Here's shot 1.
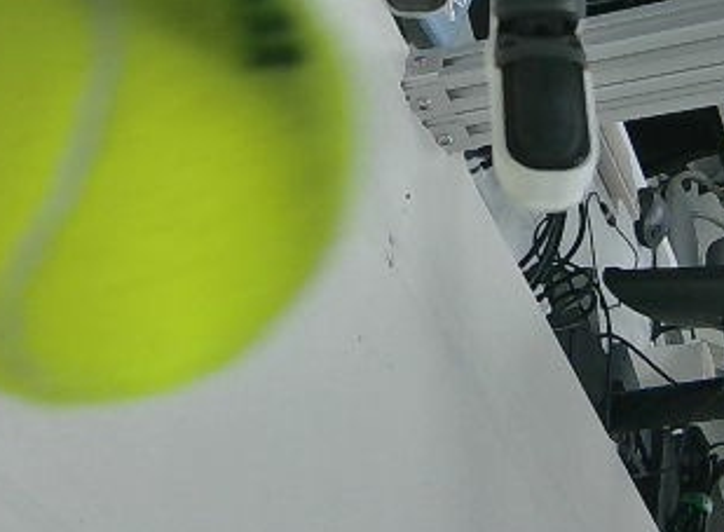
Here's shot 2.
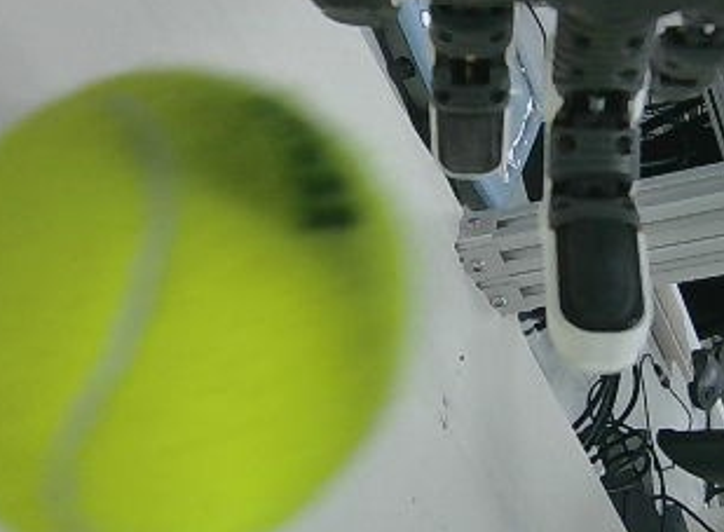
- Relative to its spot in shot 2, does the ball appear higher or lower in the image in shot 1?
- Higher
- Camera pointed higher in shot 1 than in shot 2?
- No
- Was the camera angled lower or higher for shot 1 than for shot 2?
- Lower
